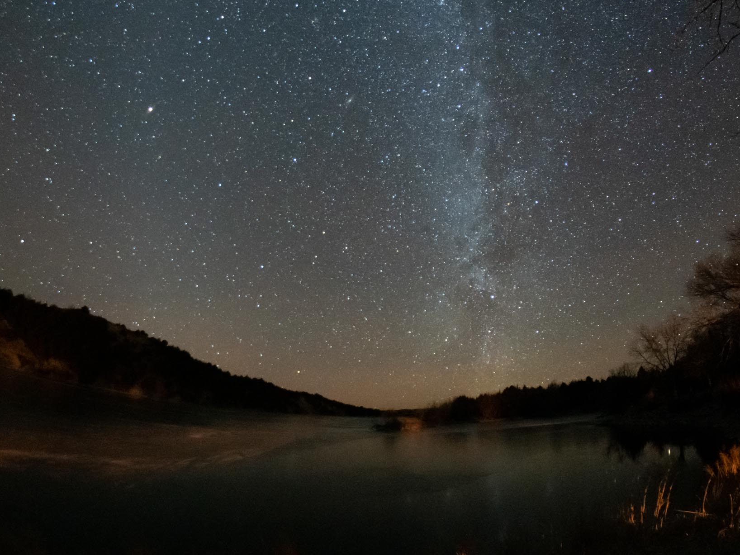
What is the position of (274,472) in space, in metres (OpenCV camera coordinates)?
(-3.88, 7.90, 18.11)

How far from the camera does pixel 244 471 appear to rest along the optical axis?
17950 mm

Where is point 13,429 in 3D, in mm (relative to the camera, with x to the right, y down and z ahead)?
(-13870, 5916, 17239)

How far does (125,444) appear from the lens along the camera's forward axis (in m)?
20.3

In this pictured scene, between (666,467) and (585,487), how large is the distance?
4645 millimetres

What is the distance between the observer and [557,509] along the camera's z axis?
459 inches

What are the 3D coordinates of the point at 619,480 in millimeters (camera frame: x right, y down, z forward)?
(8256, 6691, 14996)

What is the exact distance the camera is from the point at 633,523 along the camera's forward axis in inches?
281

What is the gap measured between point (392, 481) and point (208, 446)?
1169 cm

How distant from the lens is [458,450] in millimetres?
27865

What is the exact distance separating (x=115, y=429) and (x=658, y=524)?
24.7 metres

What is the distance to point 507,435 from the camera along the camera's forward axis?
3791cm

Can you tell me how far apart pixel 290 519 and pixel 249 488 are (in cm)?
401

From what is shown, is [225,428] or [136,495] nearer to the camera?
[136,495]

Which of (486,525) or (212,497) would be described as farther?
(212,497)

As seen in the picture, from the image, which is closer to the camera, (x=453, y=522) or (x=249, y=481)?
(x=453, y=522)

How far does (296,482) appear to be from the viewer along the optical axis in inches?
647

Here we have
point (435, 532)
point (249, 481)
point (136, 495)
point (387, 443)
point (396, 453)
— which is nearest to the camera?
point (435, 532)

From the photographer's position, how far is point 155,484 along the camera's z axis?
1409 centimetres

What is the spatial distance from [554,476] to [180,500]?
42.8 feet

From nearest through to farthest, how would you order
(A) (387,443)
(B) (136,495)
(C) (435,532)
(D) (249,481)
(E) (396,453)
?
(C) (435,532) < (B) (136,495) < (D) (249,481) < (E) (396,453) < (A) (387,443)

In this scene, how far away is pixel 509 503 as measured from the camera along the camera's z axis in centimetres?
1300

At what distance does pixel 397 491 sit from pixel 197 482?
6.78 m
